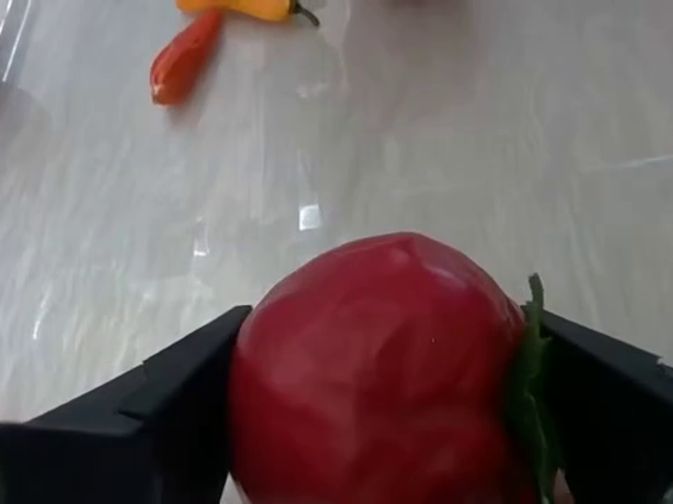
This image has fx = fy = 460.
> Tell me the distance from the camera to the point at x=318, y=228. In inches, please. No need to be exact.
6 in
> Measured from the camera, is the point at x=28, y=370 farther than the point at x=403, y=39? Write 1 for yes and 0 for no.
0
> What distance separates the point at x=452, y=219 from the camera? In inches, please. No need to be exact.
6 in
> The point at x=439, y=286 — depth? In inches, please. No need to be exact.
3 in
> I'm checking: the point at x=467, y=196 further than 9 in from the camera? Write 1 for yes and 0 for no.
0
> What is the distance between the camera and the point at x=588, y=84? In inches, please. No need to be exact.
6 in
